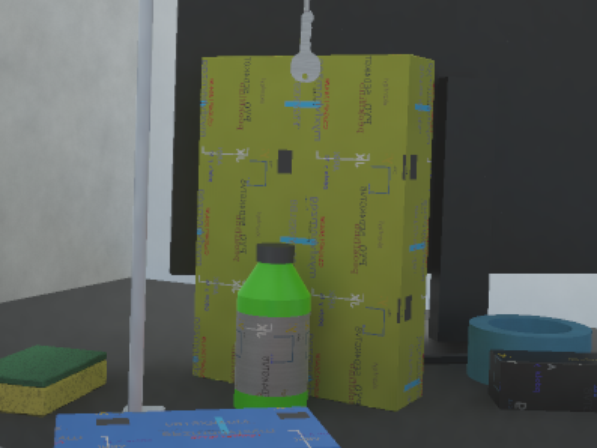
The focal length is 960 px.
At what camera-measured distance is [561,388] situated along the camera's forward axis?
78.3cm

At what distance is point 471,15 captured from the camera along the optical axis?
0.99 meters

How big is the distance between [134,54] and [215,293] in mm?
656

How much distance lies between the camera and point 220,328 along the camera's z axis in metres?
0.84

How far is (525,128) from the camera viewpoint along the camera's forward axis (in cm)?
102.2

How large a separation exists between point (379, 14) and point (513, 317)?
32.9 centimetres

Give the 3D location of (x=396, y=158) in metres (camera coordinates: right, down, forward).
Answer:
(0.077, -0.051, 0.753)

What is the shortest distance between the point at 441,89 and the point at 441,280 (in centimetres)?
19.5

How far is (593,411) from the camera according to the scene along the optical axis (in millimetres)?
784

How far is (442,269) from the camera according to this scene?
0.98 metres

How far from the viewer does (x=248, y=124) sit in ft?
2.67

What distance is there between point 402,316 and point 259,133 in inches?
7.64

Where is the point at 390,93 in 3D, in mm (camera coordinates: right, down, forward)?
(72, -102, 752)

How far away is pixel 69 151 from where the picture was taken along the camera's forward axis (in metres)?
1.28
